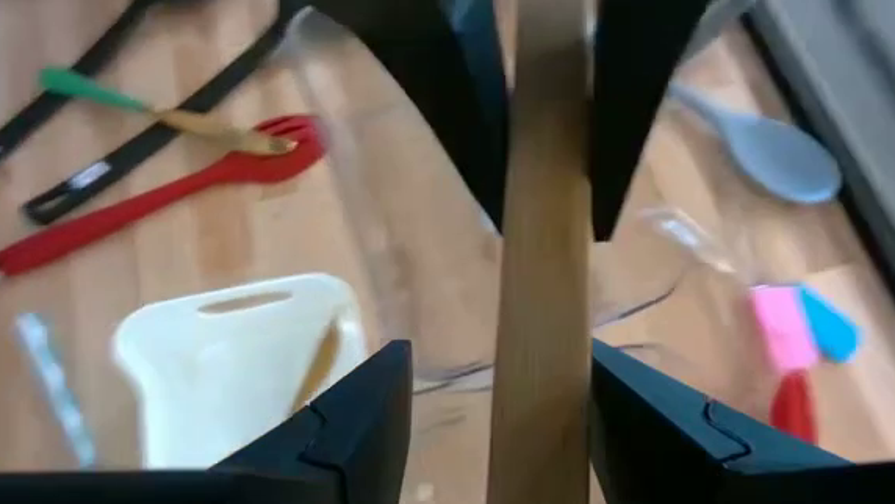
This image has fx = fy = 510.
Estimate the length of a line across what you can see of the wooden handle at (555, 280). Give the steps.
Physical size ≈ 1.5 cm
Edge pixels: (502, 280), (586, 281)
Size in pixels = sqrt((586 - 502)^2 + (281 - 280)^2) = 84 px
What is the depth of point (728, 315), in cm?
37.2
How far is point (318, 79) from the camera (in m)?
0.431
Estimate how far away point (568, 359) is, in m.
0.087
